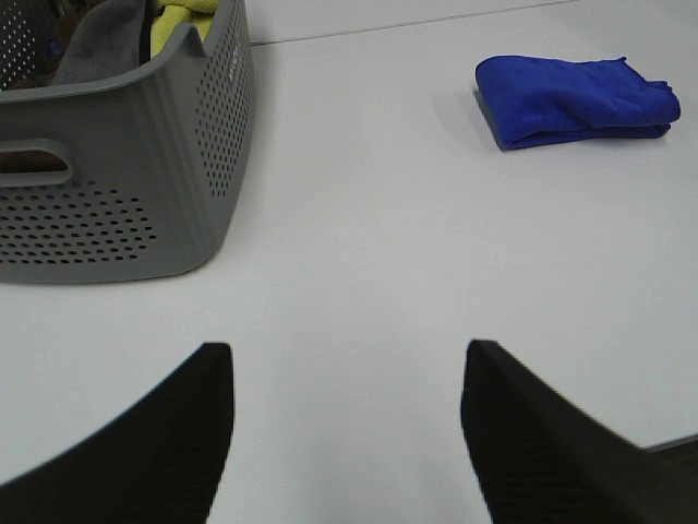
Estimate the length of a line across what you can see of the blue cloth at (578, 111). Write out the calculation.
Actual size ≈ 8.1 cm
Edges: (575, 63), (581, 139)
Apparent size = sqrt((581 - 575)^2 + (139 - 63)^2) = 76 px
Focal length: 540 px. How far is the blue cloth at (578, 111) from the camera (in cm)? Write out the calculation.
Distance = focal length * actual size / apparent size = 540 * 8.1 / 76 = 57.6 cm
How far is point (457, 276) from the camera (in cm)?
44.8
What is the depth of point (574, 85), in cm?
53.1
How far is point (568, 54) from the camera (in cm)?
66.3
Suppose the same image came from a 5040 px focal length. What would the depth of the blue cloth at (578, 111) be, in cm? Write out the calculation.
Distance = focal length * actual size / apparent size = 5040 * 8.1 / 76 = 537.2 cm
